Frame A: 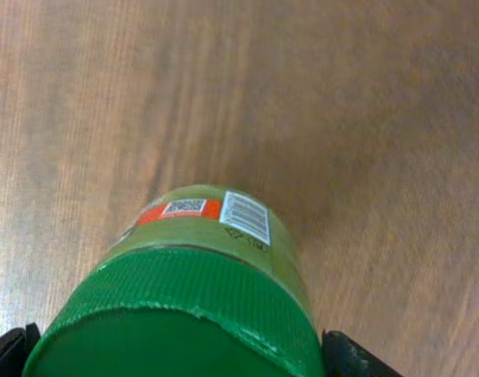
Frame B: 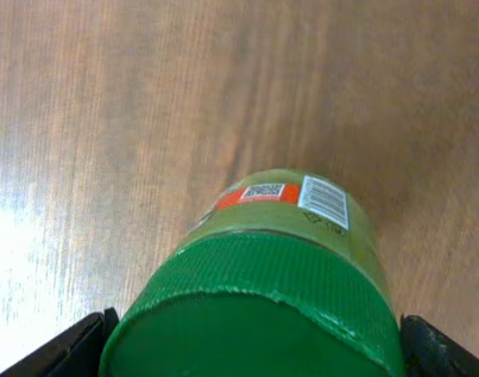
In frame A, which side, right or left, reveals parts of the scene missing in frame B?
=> right
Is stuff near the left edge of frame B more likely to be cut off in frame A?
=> yes
